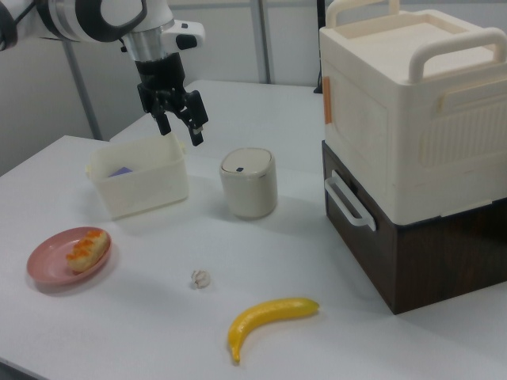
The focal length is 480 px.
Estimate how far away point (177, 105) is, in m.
0.83
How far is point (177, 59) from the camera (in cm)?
80.2
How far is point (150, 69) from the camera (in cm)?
78.6
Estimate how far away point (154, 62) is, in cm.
80.2
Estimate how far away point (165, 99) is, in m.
0.83
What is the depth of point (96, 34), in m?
0.67
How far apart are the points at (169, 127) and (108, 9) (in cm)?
30.0
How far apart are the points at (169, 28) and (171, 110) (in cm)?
14.8
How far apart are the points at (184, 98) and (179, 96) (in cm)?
2.2
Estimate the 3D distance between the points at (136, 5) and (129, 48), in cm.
9.6
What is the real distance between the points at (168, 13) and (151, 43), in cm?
5.7
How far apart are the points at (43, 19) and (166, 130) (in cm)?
29.8
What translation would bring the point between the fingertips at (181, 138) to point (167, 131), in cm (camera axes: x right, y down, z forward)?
-3.1, -1.6, 2.5
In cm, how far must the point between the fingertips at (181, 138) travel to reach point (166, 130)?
4.4
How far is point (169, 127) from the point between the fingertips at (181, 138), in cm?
4.5
